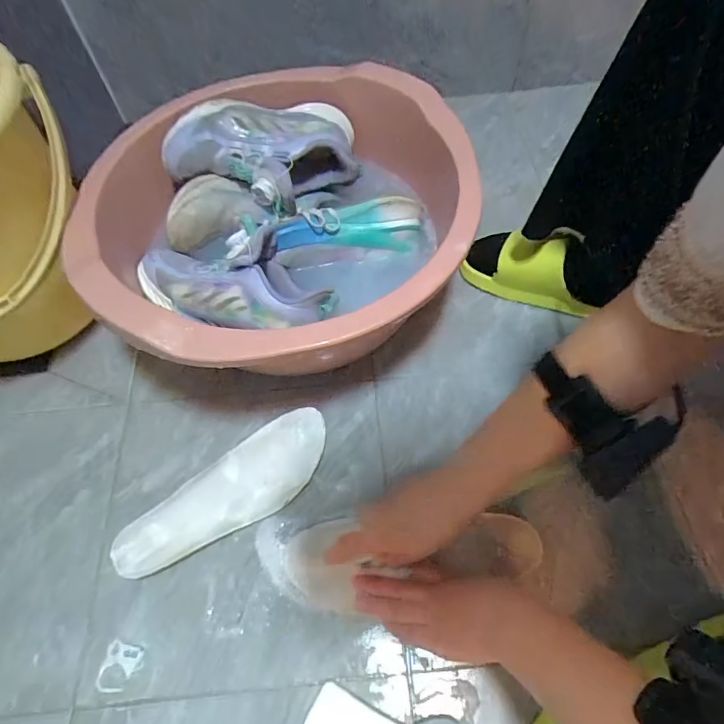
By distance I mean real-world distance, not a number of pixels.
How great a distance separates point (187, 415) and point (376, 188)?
37.6cm

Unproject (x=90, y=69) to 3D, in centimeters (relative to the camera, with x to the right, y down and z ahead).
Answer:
(-43.8, -47.2, 73.3)

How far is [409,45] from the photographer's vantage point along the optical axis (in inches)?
30.49

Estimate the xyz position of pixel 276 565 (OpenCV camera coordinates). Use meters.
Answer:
(-0.087, 0.206, 0.460)

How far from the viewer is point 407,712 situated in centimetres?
39.4

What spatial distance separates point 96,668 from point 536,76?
113.6 centimetres

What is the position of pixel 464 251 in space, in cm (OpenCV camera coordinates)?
(10.1, -10.9, 44.6)

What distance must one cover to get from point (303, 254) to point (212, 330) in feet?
0.634

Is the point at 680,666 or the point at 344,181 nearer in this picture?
the point at 680,666

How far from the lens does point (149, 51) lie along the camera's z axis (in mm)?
683

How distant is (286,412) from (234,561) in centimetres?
16.4

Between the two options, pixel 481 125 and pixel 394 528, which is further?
pixel 481 125

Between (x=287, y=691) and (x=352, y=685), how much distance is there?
0.058 metres

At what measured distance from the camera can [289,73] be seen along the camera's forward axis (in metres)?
0.586

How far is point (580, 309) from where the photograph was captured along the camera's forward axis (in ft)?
1.921

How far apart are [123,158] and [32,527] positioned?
0.422 m

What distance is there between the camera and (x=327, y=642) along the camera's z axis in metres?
0.426

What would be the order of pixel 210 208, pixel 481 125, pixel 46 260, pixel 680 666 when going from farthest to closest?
pixel 481 125
pixel 210 208
pixel 46 260
pixel 680 666

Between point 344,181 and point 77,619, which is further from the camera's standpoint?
point 344,181

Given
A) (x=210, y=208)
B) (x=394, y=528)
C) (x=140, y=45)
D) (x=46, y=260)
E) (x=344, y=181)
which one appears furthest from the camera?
(x=140, y=45)

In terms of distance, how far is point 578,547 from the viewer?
1.541ft

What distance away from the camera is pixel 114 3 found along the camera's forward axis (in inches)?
23.32

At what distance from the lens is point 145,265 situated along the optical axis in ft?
1.710
